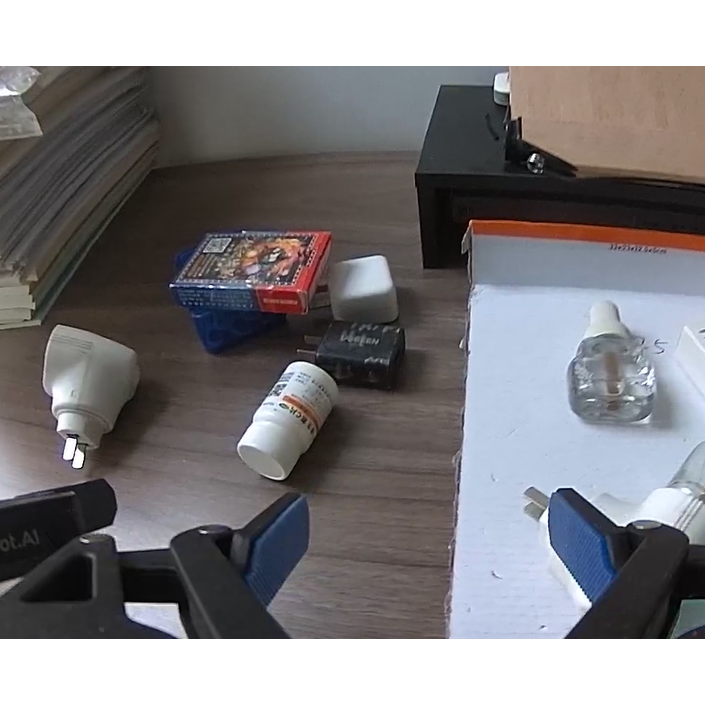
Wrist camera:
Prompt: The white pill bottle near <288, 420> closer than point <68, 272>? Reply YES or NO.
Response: YES

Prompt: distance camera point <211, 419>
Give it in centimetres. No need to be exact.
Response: 31 cm or so.

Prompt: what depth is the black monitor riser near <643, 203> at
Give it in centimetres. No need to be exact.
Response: Estimated at 30 cm.

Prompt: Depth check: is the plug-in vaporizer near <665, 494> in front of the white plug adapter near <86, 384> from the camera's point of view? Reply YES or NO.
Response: YES

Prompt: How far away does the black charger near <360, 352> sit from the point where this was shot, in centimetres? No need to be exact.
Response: Somewhere near 30 cm.

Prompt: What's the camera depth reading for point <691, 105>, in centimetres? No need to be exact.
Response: About 29 cm from the camera.

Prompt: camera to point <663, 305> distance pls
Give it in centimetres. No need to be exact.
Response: 31 cm or so.

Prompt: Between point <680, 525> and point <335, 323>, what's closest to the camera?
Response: It looks like point <680, 525> is nearer.

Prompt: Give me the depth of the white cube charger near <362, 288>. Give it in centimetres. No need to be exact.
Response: Looks like 33 cm.

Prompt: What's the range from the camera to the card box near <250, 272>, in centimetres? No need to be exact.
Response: The camera is 32 cm from the card box near <250, 272>.

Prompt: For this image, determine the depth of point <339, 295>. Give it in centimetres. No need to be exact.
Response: Estimated at 33 cm.

